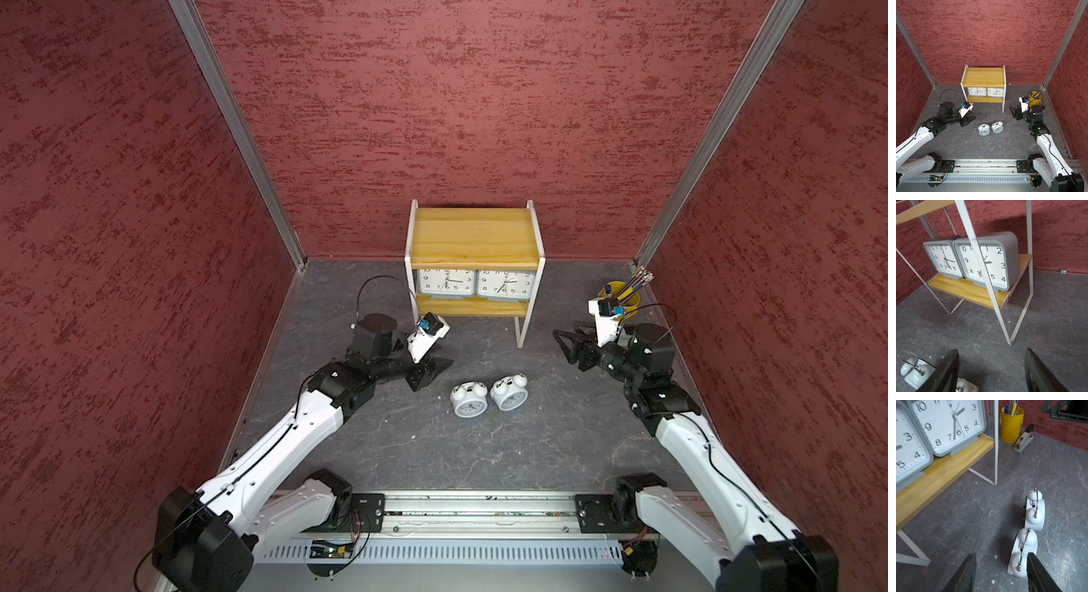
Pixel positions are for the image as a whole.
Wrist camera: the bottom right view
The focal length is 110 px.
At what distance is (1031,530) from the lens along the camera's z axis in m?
0.23

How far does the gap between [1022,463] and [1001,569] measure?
375 millimetres

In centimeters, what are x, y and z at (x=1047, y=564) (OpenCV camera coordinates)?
(14.2, 16.2, 27.4)

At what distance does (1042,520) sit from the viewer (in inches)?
9.85

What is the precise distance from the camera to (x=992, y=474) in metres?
0.44

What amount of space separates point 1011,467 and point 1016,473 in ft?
0.11

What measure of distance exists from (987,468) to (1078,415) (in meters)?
0.32

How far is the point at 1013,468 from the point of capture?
0.46 meters

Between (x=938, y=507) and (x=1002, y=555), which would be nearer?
(x=1002, y=555)

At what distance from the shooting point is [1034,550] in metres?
0.21

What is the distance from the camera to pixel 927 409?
19.1 cm

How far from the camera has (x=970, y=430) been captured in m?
0.27

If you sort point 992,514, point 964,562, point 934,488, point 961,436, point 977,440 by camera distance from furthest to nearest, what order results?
point 992,514 > point 977,440 > point 961,436 > point 934,488 > point 964,562

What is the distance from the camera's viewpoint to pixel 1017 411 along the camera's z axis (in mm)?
501

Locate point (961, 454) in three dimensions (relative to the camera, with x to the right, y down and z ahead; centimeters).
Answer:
(-6.4, -8.5, 25.2)

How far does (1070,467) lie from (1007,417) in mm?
334

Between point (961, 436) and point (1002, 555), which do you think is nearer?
point (961, 436)

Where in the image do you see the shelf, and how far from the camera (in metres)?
[954, 465], 0.235 metres
